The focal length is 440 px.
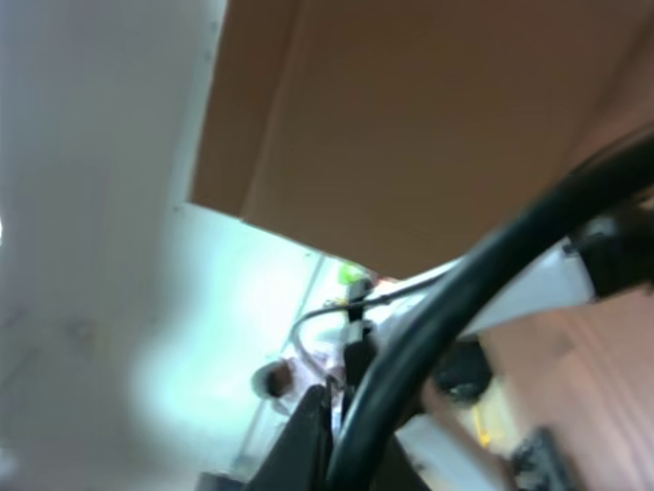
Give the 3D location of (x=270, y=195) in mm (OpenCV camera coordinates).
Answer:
(-129, -114, 1022)

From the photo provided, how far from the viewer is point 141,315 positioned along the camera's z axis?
3.179m

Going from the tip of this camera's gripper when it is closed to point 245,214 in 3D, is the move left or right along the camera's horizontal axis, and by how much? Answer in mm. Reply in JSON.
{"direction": "left", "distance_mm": 194}

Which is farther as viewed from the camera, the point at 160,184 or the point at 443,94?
the point at 160,184

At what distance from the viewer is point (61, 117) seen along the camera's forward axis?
102.18 inches

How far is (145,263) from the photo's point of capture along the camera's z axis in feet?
9.807

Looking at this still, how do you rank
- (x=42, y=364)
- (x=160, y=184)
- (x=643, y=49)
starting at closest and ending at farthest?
(x=643, y=49), (x=160, y=184), (x=42, y=364)

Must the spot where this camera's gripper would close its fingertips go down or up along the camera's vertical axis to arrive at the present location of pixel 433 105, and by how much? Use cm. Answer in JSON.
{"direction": "up", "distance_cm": 31.5}

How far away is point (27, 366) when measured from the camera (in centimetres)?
344.1

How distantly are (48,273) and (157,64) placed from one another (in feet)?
5.443

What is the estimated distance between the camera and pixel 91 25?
93.27 inches

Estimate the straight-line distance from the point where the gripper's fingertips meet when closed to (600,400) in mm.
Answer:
661

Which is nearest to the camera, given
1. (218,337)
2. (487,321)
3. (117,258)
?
(487,321)

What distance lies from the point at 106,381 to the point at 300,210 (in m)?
3.159

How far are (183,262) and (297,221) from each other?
6.990 ft

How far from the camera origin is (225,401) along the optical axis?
348.5cm

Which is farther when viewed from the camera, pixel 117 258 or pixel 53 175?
pixel 117 258

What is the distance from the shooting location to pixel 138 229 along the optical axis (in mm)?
2880

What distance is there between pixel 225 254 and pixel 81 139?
1.081m

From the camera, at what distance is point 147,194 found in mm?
2772

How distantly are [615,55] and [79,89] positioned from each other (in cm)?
263.3

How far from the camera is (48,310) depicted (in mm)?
3204

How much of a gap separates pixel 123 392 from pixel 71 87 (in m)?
2.273

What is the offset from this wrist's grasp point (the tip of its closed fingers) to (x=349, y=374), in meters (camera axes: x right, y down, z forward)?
(0.016, 0.074, 0.277)

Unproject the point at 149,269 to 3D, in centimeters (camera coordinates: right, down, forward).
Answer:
(-119.0, 16.0, 300.3)

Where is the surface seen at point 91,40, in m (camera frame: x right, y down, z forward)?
(-1.264, -1.106, 2.401)

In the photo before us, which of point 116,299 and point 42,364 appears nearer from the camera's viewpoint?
point 116,299
